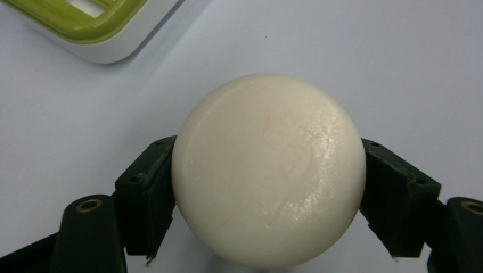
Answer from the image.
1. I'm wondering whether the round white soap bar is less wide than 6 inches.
yes
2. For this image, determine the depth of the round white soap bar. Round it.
3 inches
